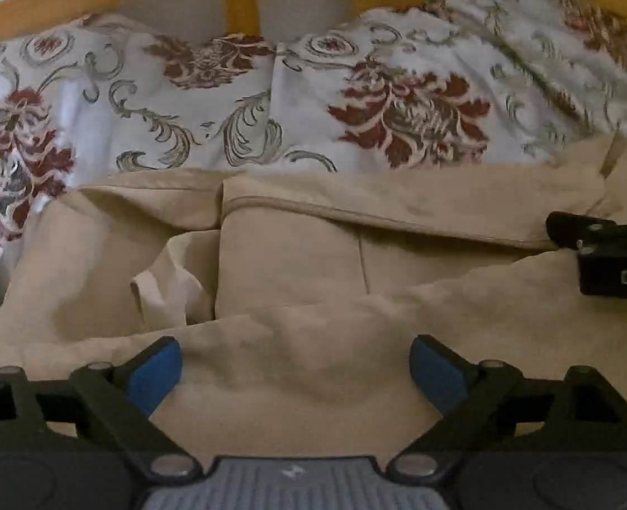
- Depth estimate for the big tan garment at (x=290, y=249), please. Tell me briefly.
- It's roughly 0.189 meters from the lens.
